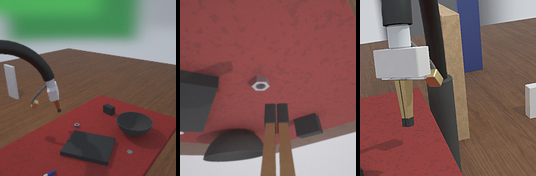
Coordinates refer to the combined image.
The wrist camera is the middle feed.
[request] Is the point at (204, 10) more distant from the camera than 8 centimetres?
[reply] Yes
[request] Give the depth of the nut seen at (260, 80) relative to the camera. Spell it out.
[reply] Twenty-three centimetres
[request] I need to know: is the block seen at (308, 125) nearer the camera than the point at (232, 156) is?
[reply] Yes
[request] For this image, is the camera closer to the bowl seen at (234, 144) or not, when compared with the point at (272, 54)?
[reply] No
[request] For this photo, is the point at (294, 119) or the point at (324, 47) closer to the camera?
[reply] The point at (324, 47)
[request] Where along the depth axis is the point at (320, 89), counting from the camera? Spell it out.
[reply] Thirty centimetres
